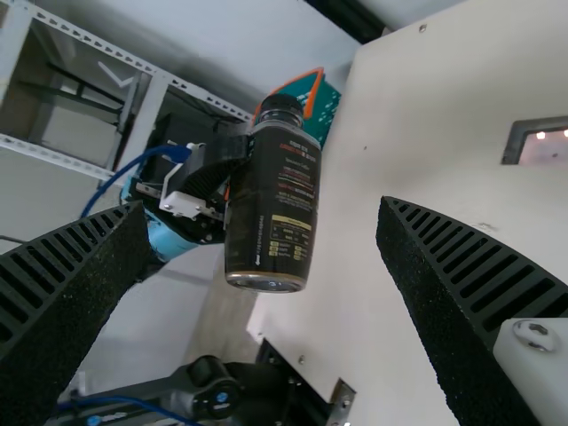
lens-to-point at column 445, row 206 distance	0.422 meters
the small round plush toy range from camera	Small round plush toy not visible
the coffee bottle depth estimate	0.248 meters
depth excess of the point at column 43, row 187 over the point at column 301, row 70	0.860 meters
